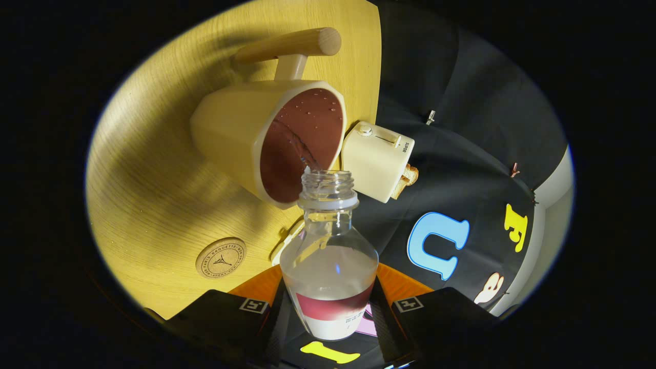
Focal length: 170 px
[INFO] point (428, 120) to the round cork coaster at (220, 257) dist (millimetres): 1214
[INFO] the cream toaster at (376, 159) depth estimate (millimetres): 354
[INFO] the cream cup at (240, 127) depth (from camera) (millimetres): 49
[INFO] point (395, 305) vs the round cork coaster at (220, 257) farther: round cork coaster at (220, 257)
[INFO] camera-to-point (347, 279) distance (millimetres): 81
[INFO] point (428, 120) depth estimate (millimetres): 860
[INFO] point-to-point distance point (410, 205)–the cream toaster at (376, 159) (millimetres): 441
[INFO] straight-line distance point (320, 220) to the cream cup at (240, 127) (millimetres): 66
